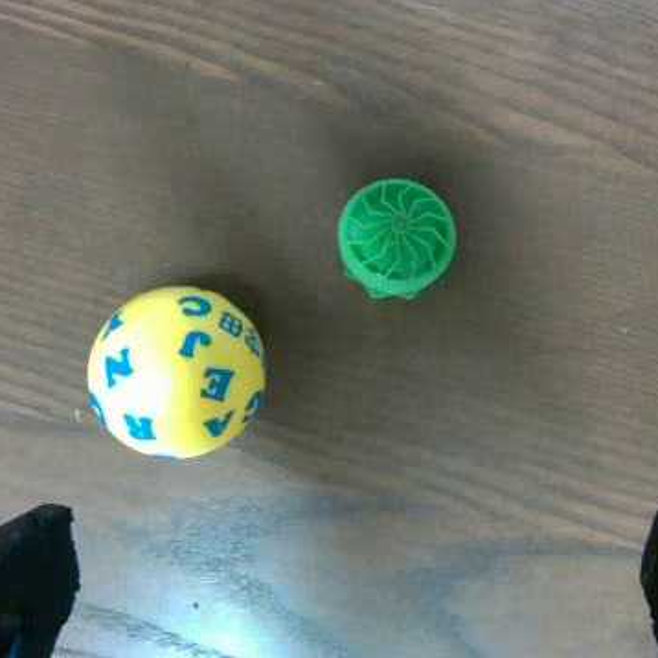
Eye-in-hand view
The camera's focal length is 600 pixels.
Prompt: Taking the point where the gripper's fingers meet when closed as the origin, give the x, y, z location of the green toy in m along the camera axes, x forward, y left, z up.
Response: 0.162, -0.020, 0.073

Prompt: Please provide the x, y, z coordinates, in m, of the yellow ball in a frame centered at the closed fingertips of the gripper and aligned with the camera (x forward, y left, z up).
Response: 0.109, 0.059, 0.024

